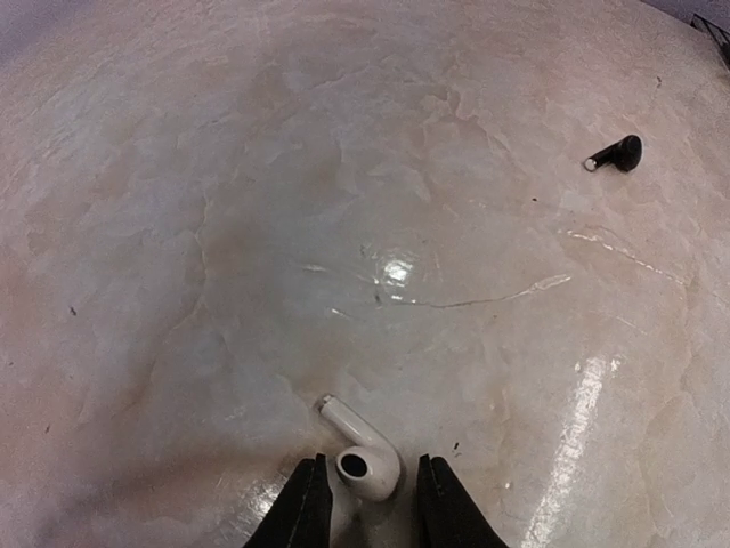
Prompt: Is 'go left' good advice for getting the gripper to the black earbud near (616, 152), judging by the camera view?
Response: No

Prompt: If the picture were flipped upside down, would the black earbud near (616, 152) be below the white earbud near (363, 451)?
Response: Yes

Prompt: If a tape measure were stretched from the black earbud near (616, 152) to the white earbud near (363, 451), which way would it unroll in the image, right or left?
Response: Left

